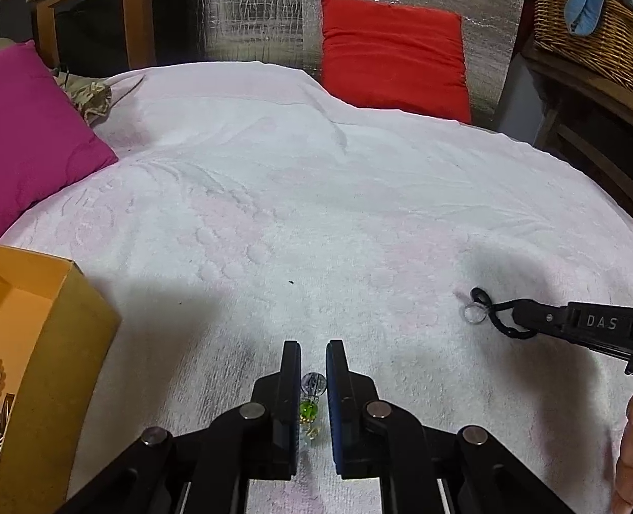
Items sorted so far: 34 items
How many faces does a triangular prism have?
Five faces

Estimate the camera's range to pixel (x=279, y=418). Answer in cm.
Approximately 7.5 cm

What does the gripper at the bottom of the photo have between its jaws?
It has a small string of clear and green beads between its jaws.

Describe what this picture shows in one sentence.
A black gripper is over a surface covered with a white cloth, with cushions, an open box and a second black tool holding a dark loop around it.

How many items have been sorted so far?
34 items have been sorted so far.

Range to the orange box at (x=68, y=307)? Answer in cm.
Approximately 13.3 cm

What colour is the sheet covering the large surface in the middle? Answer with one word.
White

